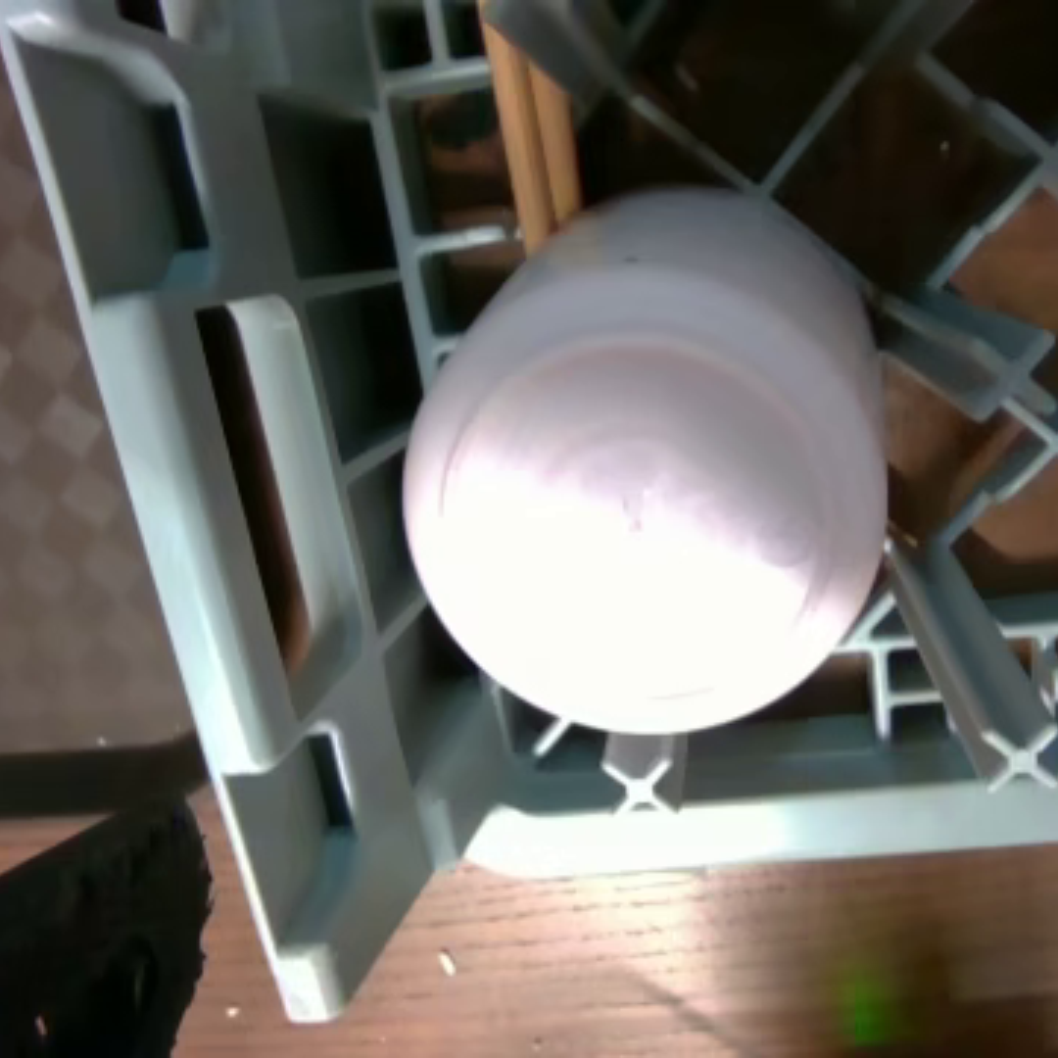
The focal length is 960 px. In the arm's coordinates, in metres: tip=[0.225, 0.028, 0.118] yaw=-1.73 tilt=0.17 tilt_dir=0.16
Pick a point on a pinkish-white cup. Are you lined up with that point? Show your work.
Pinkish-white cup: pixel (642, 468)
Where the gripper would land: (669, 748)
Offset right in the picture ≈ -0.003 m
Offset up in the picture ≈ 0.037 m
Picture right, in the arm's axes = (cos(yaw), sin(yaw)) = (cos(-1.73), sin(-1.73)) = (-0.159, -0.987)
Picture up, in the arm's axes = (-sin(yaw), cos(yaw)) = (0.987, -0.159)
Move = offset right × picture right + offset up × picture up = -0.003 × (-0.159, -0.987) + 0.037 × (0.987, -0.159) = (0.037, -0.003) m
Target = tip + move = (0.225, 0.028) + (0.037, -0.003) = (0.262, 0.025) m
Length of the move = √(0.037² + (-0.003)²) = 0.037 m
Lined up (within 0.02 m)? 0.037 ≥ 0.02, so no
